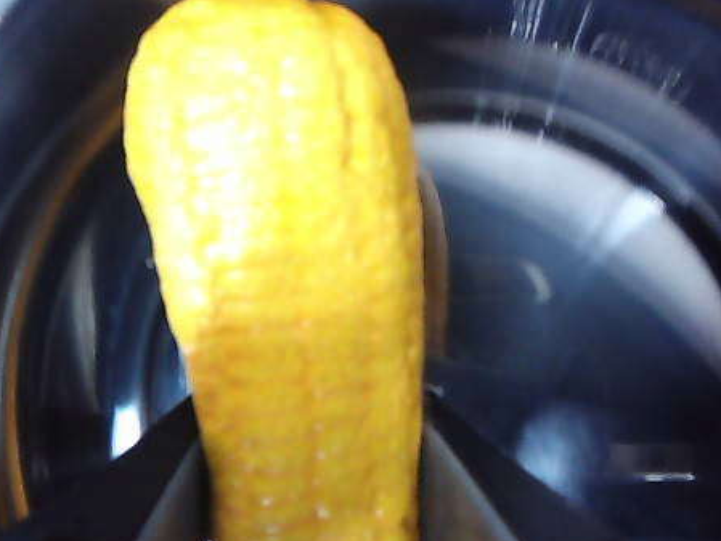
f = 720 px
- Let me check the distance from the corn at x=280, y=315 to pixel x=238, y=450. [cm]
= 2.1
- depth check: pixel x=28, y=199 vs the corn at x=280, y=315, which is farther
= pixel x=28, y=199
- Along the viewing direction, how far away is pixel x=238, y=450, in cm?
= 9.9
- What's the z-distance of pixel x=328, y=353 from the camera, in cm?
= 9.6
- how far is it pixel x=328, y=353 to pixel x=28, y=199
[cm]
= 9.1
- Camera-to-pixel x=668, y=419 range, in cm?
= 18.5
- does pixel x=61, y=272 sit closer to the lens than pixel x=297, y=528 does
Return a boolean.
= false
